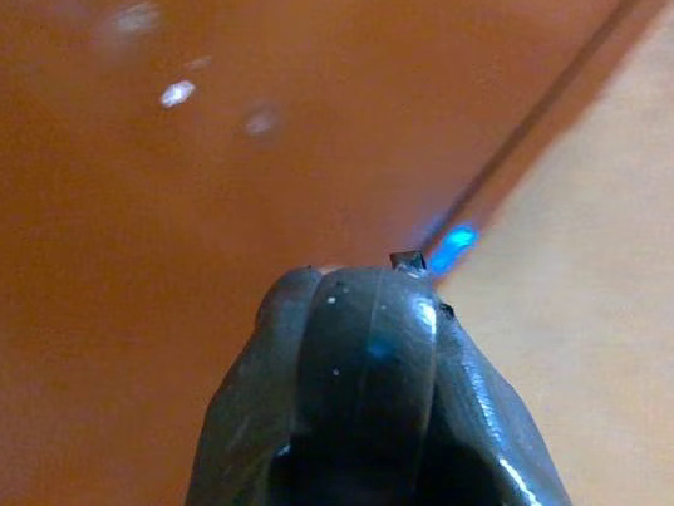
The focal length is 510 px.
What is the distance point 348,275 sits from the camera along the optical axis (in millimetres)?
68

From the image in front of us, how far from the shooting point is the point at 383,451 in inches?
2.29

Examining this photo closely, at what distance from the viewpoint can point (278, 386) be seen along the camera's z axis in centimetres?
6.2

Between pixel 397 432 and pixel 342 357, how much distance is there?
0.010 m

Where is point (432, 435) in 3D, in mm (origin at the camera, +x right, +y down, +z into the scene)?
(11, 21, 60)

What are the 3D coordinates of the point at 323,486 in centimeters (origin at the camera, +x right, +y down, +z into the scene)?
(-0.2, 2.7, 5.9)

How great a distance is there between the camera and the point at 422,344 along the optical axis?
0.062 m

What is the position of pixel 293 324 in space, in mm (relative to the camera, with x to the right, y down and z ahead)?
(-6, 9, 68)

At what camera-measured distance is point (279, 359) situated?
6.5cm

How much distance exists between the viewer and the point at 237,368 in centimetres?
7.0

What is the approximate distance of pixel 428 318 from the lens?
65 millimetres

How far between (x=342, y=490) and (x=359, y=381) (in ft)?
0.043

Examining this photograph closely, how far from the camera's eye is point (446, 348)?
0.217 feet

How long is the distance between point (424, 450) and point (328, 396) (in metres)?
0.013

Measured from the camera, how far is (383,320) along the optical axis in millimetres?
61
